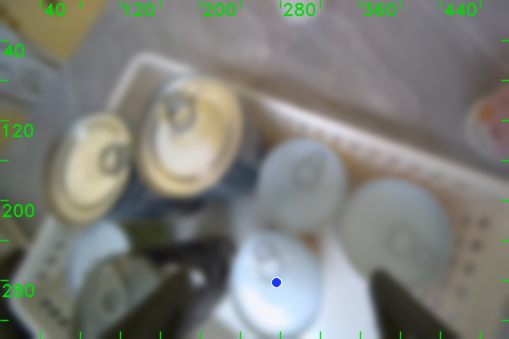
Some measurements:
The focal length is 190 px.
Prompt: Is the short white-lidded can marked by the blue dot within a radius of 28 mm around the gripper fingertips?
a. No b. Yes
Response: a

